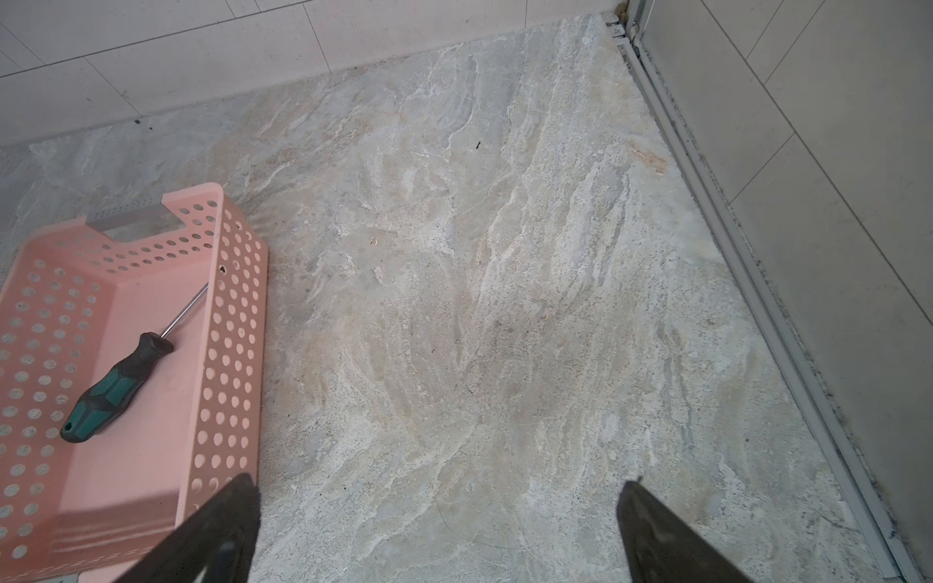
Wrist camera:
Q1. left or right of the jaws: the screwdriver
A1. Left.

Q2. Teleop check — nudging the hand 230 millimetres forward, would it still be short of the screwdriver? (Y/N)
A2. N.

